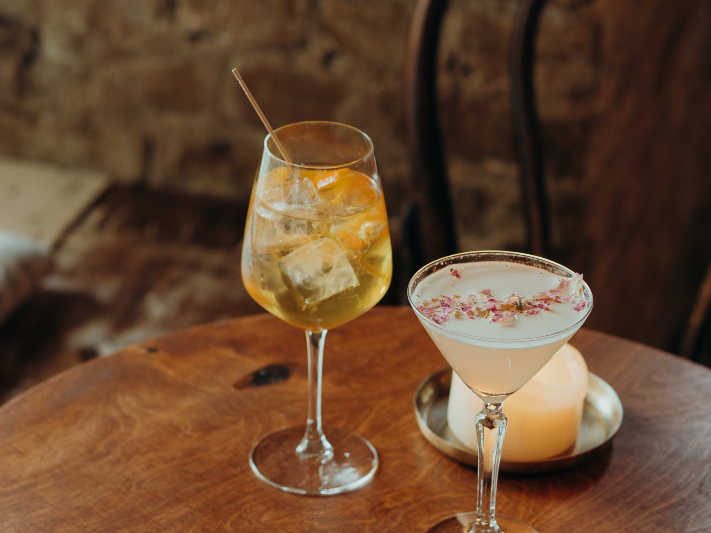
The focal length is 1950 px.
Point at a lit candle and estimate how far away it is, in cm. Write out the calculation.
Pixel: (530, 411)
Edges: (455, 437), (587, 390)
Apparent size = √((587 - 455)² + (437 - 390)²) = 140 px
Real size ≈ 7.6 cm
Depth = focal length × real size / apparent size = 1950 × 7.6 / 140 = 105.9 cm
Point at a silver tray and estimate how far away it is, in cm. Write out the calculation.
Pixel: (582, 451)
Edges: (418, 421), (618, 429)
Apparent size = √((618 - 418)² + (429 - 421)²) = 200 px
Real size ≈ 11.4 cm
Depth = focal length × real size / apparent size = 1950 × 11.4 / 200 = 111.2 cm
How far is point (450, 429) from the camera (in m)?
1.097
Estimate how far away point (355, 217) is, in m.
0.990
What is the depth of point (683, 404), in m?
1.130
